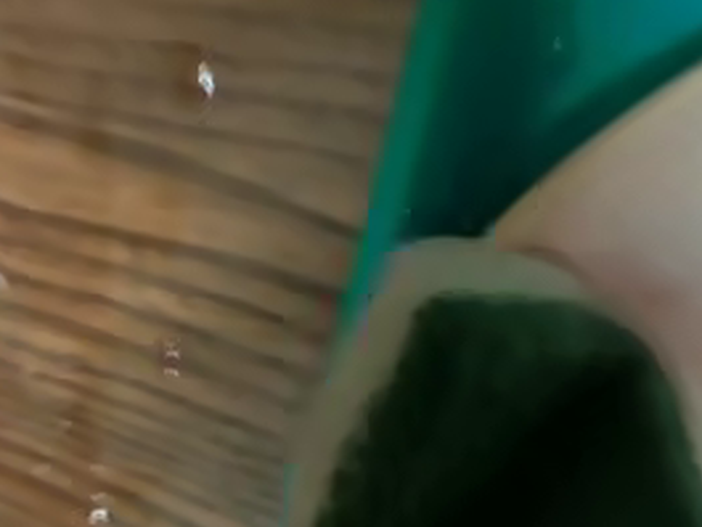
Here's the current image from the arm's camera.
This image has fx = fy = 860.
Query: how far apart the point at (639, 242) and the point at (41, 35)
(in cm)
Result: I get 8.3 centimetres.
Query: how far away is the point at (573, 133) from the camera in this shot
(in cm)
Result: About 10.2 centimetres from the camera.
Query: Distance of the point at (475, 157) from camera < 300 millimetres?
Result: Yes
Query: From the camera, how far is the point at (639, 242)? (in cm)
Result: 10.1 centimetres, roughly.
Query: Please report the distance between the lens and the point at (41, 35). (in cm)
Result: It's about 12.0 centimetres away.
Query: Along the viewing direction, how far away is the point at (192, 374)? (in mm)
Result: Estimated at 125 millimetres.
